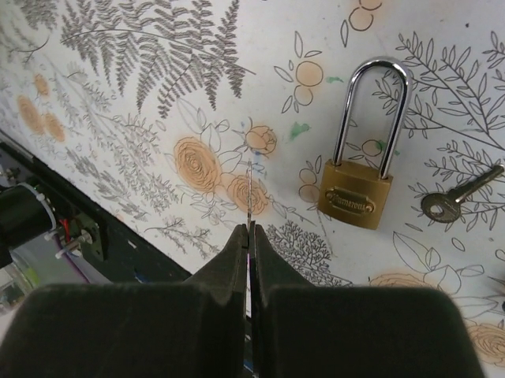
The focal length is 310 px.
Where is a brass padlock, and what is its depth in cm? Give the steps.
Position in the image: (355, 189)
Edges: (344, 221), (392, 58)
Size in pixels = sqrt((392 - 344)**2 + (221 - 58)**2) = 170 px
Real size ~ 7.1 cm
Distance from the camera = focal length * real size / size in pixels = 310 * 7.1 / 170 = 12.9 cm
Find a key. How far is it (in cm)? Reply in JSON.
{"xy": [440, 208], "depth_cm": 13.2}
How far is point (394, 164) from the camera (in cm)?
13.5
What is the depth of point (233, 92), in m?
0.163
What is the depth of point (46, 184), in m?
0.349
